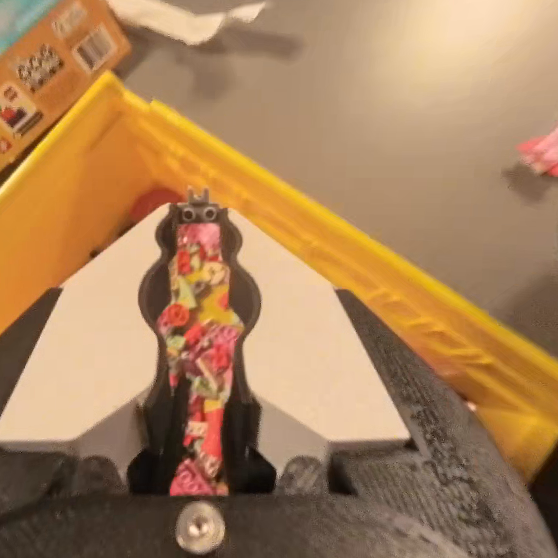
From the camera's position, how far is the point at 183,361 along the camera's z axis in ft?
0.870

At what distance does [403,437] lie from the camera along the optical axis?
0.071 meters

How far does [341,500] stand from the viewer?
2.27 inches

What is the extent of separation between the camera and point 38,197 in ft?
0.681

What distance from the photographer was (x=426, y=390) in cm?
8.0

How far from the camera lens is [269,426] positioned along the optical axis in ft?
0.238

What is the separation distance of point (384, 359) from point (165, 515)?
5.0 centimetres

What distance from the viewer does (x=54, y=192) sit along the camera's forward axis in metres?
0.215

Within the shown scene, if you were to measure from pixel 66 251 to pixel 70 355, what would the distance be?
0.687 feet

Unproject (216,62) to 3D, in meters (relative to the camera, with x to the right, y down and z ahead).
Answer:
(-0.054, -0.181, 0.319)

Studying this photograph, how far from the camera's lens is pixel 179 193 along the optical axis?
283mm

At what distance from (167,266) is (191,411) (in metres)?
0.185

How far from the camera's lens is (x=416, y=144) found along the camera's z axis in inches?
12.17

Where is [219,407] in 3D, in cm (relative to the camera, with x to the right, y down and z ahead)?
(-4.1, 8.2, 26.2)

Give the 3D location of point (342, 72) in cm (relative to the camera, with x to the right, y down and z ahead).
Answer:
(4.6, -16.2, 31.8)
